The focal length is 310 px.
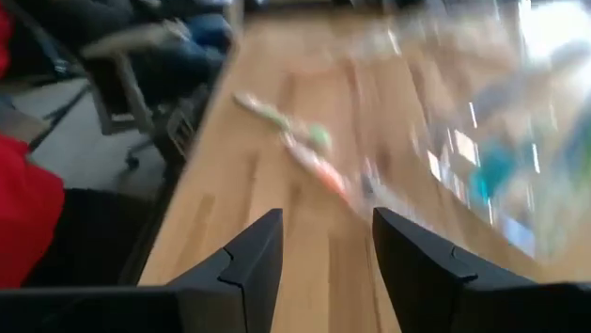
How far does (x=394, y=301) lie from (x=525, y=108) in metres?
0.447

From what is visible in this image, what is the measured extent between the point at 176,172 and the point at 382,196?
25.0cm

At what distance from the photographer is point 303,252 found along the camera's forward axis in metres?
0.296

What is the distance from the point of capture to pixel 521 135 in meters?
0.373

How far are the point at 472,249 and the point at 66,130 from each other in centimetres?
217.8

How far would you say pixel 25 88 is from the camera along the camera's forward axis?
86.09 inches

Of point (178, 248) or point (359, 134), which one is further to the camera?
point (359, 134)

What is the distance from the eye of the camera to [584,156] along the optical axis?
340 mm

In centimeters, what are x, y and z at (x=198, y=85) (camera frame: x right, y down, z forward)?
(-36.5, -30.8, 115.8)

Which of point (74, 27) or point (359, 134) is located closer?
point (359, 134)

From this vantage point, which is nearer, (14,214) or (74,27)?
(14,214)

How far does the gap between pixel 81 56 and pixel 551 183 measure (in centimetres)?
120.4

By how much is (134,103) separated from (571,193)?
1.185 meters

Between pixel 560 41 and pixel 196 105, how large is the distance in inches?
24.49

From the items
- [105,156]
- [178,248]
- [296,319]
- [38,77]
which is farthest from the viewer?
[38,77]

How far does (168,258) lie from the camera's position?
305 millimetres

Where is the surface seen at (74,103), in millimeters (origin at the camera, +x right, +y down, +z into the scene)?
(-1437, -413, 1998)

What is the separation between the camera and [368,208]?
31.9 cm

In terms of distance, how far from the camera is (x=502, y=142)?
36.8cm

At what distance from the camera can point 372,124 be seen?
1.354 feet

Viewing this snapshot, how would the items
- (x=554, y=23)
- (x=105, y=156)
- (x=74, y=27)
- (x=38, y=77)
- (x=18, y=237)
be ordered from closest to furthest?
(x=18, y=237) → (x=554, y=23) → (x=74, y=27) → (x=105, y=156) → (x=38, y=77)

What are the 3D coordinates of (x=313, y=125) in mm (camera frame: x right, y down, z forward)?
(25, -57, 421)

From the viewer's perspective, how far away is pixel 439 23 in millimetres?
573
